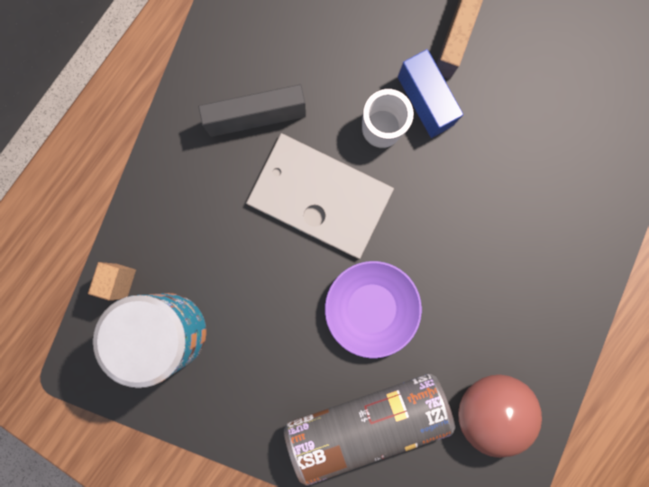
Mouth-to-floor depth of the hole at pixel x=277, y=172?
0.4 cm.
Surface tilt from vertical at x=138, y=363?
90 deg.
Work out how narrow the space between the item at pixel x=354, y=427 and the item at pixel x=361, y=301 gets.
2.5 cm.
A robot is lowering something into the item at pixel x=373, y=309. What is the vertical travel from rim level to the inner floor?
1.7 cm.
